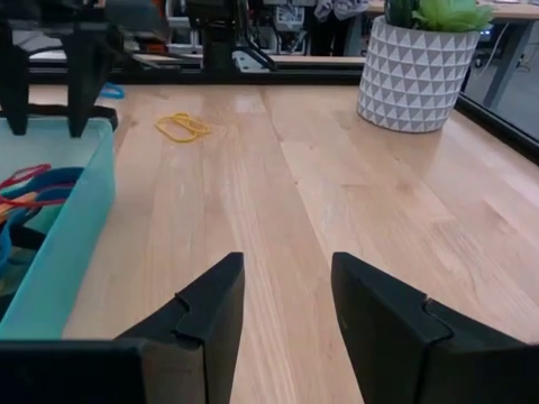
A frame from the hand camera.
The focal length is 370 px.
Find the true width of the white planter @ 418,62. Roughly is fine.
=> 12 centimeters.
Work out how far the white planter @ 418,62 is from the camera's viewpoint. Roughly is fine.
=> 43 centimeters.
